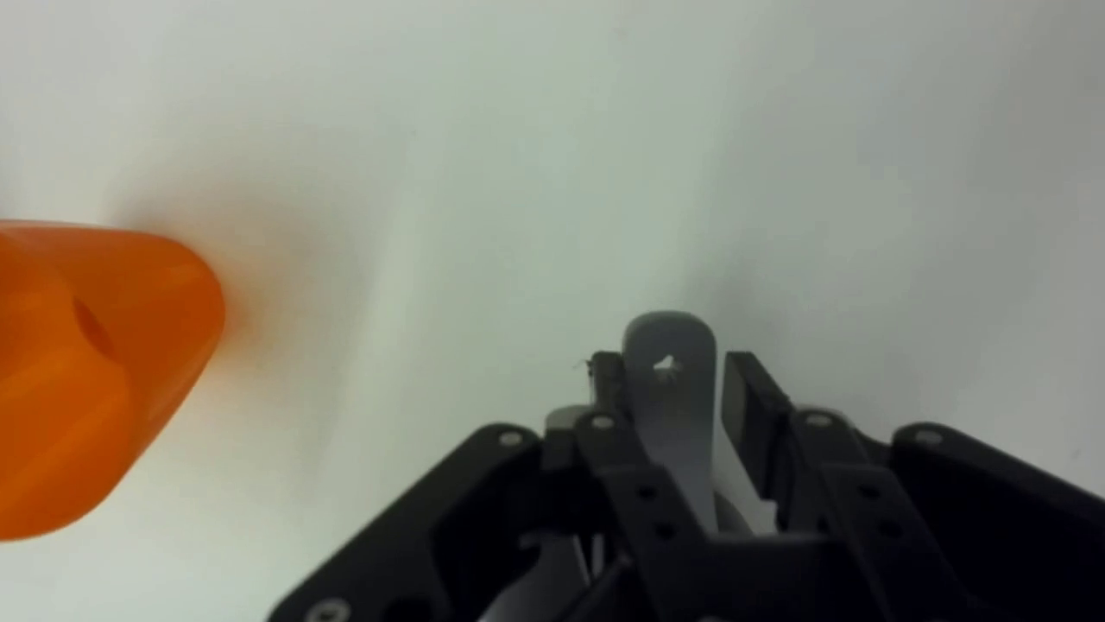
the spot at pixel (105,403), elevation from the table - 2.3cm
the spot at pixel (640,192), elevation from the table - 0.0cm
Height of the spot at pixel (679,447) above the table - 8.4cm
